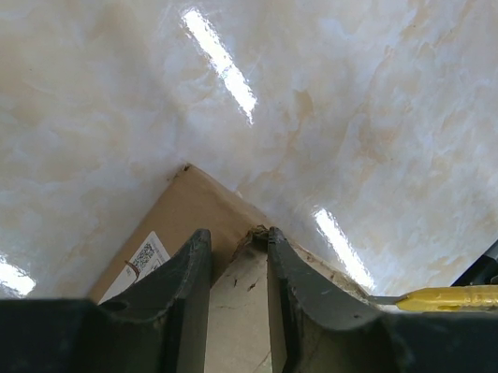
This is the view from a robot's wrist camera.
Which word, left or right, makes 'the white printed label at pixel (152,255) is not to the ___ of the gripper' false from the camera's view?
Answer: left
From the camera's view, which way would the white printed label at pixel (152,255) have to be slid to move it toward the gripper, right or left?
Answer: right
